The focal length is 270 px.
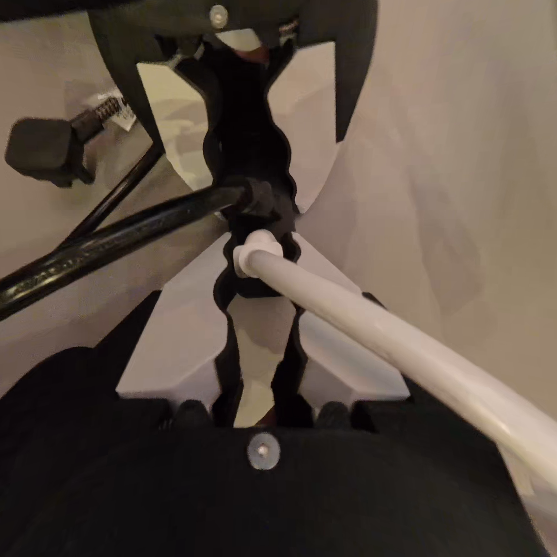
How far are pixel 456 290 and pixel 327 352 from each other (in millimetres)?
138

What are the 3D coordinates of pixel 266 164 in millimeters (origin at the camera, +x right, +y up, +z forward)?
(-7, 64, 150)

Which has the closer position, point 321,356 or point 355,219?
point 321,356

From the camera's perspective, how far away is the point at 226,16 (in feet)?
0.271

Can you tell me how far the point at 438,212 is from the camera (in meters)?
0.171

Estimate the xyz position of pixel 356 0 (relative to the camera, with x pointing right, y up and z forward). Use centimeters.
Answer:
(2.4, 8.7, 8.2)

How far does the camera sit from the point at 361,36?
89 mm

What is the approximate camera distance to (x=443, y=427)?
0.062 meters

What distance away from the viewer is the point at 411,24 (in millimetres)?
162

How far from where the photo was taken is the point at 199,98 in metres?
0.107

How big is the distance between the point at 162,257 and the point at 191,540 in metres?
0.173

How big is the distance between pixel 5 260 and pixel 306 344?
25.5 cm

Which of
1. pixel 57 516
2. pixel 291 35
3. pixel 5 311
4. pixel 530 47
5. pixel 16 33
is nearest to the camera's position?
pixel 57 516

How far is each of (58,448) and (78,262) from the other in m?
0.040

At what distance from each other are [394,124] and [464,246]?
0.281 feet

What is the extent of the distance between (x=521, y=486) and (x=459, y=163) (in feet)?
0.644

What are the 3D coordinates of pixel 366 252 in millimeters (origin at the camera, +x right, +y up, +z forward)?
(55, 17, 177)

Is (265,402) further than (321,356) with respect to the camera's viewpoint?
Yes

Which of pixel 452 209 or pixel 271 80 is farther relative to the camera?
pixel 452 209

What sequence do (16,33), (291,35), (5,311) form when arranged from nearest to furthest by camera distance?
1. (5,311)
2. (291,35)
3. (16,33)

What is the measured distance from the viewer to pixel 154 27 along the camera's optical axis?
0.086m

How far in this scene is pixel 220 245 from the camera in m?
0.116

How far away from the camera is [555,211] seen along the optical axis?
0.166 metres
